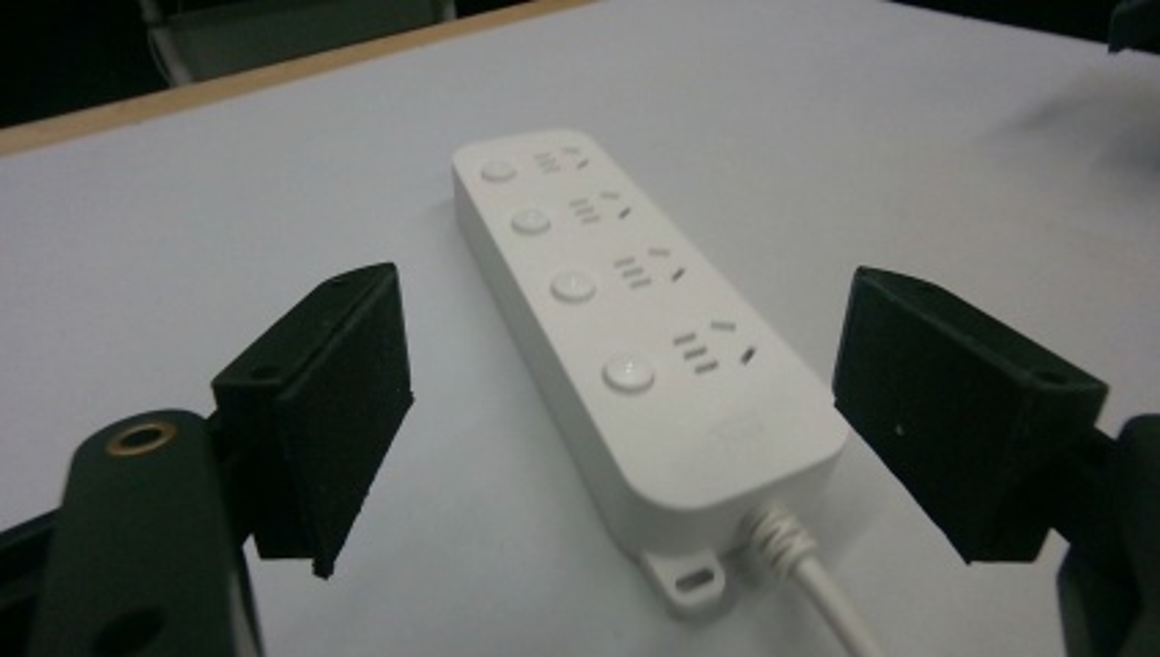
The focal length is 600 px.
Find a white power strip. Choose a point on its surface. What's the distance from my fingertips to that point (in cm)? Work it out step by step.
Where the fingertips would meet: pixel (633, 339), depth ~ 11.2 cm
White power strip: pixel (701, 428), depth ~ 16.1 cm
Ahead = object depth - fingertip depth = 16.1 - 11.2 = 4.9 cm
Right of the fingertips ~ 2.3 cm
Down from the fingertips ~ 2.5 cm
Distance = sqrt(ahead**2 + right**2 + down**2) = sqrt(4.9**2 + 2.3**2 + 2.5**2) = 6.0 cm
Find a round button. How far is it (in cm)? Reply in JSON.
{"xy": [630, 376], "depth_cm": 17.4}
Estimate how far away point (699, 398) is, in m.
0.169
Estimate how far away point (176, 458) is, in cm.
6.5
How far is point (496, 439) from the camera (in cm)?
19.5
